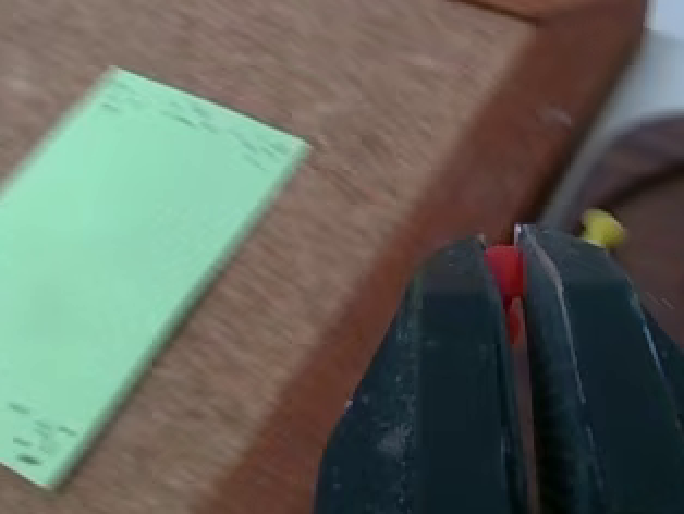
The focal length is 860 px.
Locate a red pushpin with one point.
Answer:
(504, 275)

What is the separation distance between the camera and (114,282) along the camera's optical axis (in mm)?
160

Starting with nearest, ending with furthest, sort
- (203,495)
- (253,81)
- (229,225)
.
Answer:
(203,495), (229,225), (253,81)

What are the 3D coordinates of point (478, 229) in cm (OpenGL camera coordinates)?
(2.4, 0.5, -15.1)

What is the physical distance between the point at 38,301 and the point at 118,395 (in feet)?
0.09

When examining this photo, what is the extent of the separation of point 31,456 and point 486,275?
0.300 feet

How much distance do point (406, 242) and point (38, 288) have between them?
0.220 ft

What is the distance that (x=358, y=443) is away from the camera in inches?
2.71

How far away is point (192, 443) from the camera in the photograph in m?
0.14

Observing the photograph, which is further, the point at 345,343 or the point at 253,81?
the point at 253,81

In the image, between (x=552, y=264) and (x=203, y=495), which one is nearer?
(x=552, y=264)

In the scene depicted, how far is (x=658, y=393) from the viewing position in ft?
0.22

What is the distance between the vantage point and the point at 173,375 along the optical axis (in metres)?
0.15

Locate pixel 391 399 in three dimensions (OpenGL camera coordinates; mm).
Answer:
(4, -12, -71)

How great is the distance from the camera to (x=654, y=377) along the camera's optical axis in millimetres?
68

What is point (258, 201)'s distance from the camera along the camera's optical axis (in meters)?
0.17

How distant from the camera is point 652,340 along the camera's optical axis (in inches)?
2.83

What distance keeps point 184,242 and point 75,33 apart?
0.235 ft
